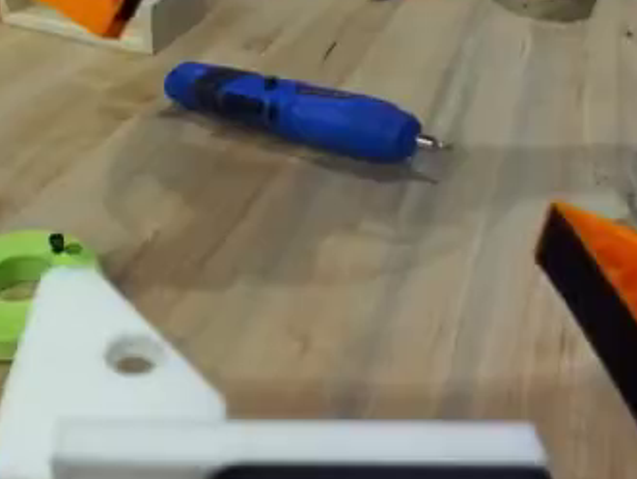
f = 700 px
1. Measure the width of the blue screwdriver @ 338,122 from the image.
4.2 centimetres
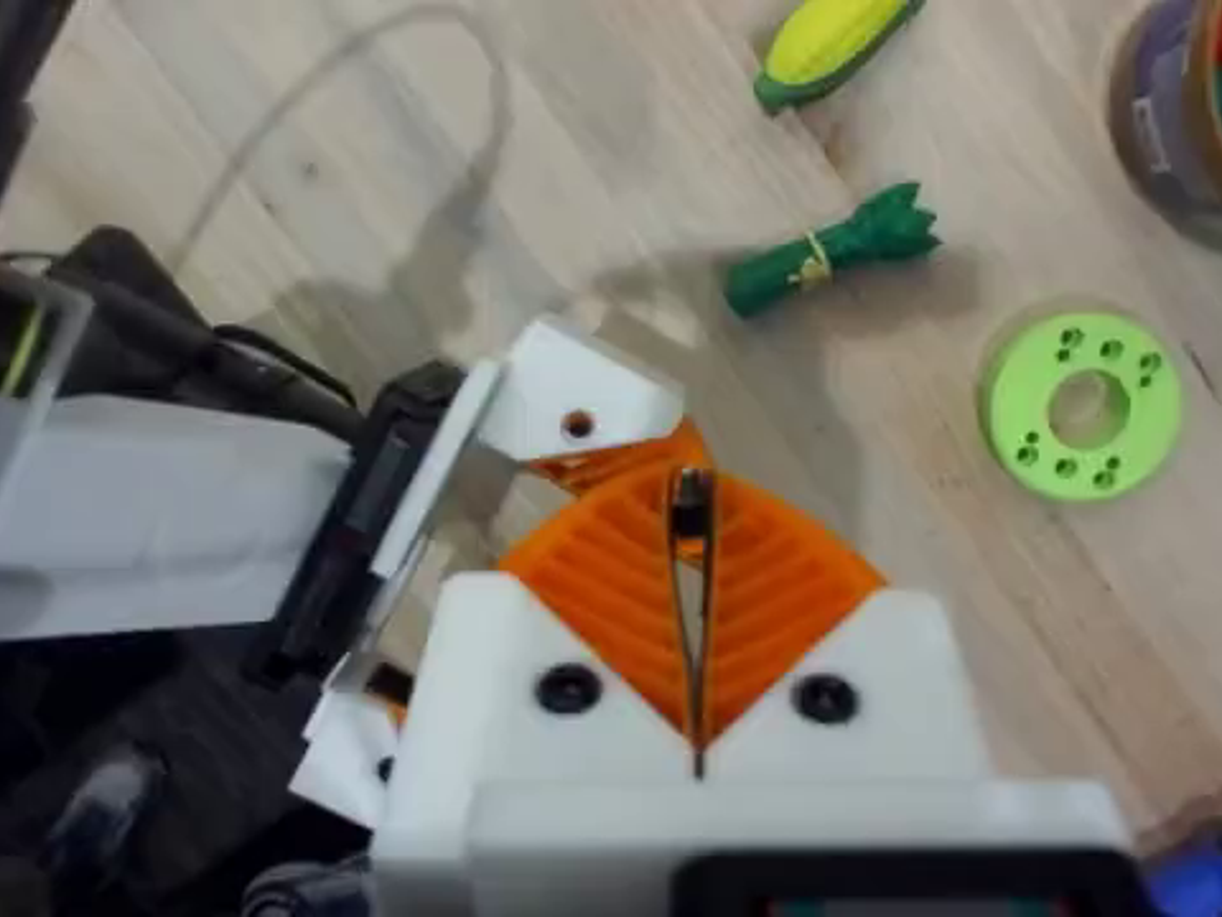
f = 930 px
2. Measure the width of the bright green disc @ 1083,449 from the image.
9.0 centimetres
